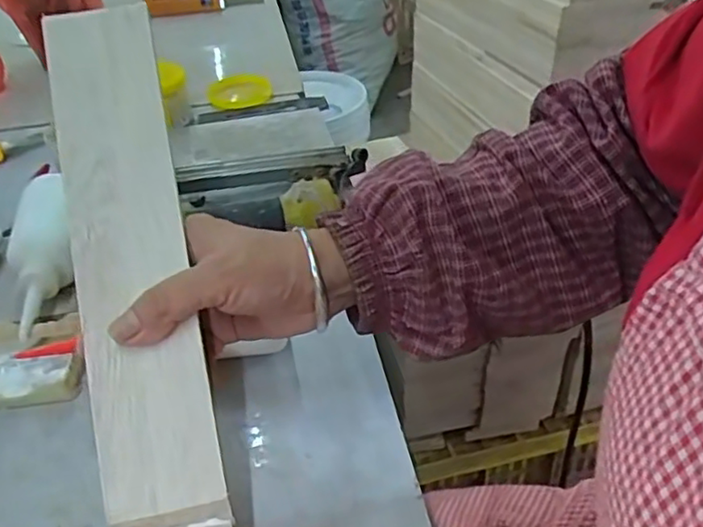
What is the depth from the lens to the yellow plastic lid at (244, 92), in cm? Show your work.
Edge pixels: (207, 97), (272, 85)
Actual size across the line of sight ≈ 8.2 cm
Size in the image = √((272 − 207)² + (97 − 85)²) = 66 px
Focal length ≈ 650 px
Depth = focal length × actual size / size in the image = 650 × 8.2 / 66 = 80.8 cm
